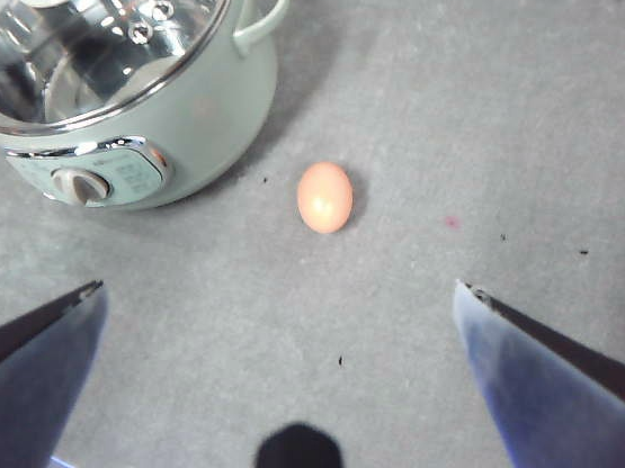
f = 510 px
Prompt: Would a coin placed midway between the egg @ (324, 192) and the lid be on the left of the lid in the photo? Format: JSON
Response: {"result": "no"}

Prompt: If the arm adds an item to the left end of the row formed by the lid and the egg @ (324, 192), which one does it go next to, the egg @ (324, 192) or the lid? Format: JSON
Response: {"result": "the lid"}

Prompt: Does hugging the left side of the frame give less or more clearance from the pot @ (109, 54) than hugging the right side? Format: JSON
Response: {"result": "less"}

Prompt: Which of the egg @ (324, 192) or the lid has the larger y coordinate if y increases downward in the image? Format: JSON
Response: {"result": "the egg"}

